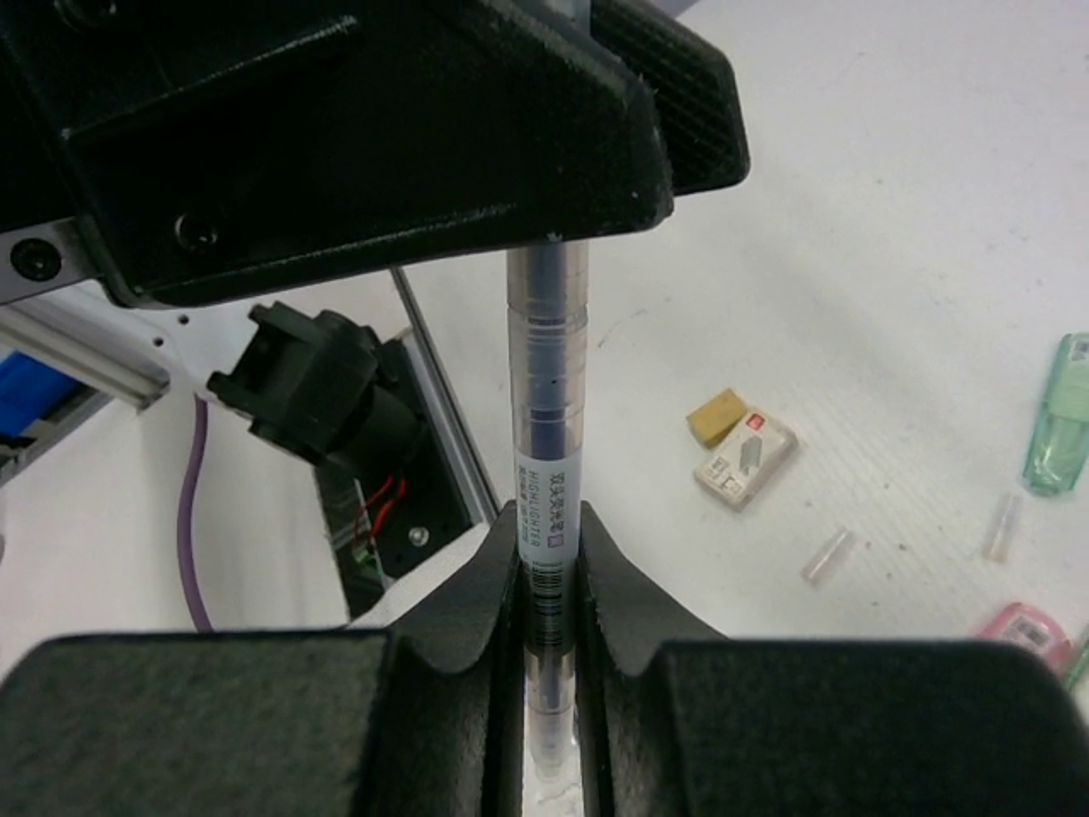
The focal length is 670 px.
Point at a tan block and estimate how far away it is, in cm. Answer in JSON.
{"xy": [717, 417], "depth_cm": 39.6}
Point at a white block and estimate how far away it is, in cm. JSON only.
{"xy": [749, 462], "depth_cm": 37.2}
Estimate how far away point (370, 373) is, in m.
0.421
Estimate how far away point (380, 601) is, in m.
0.455
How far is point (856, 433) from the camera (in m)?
0.367
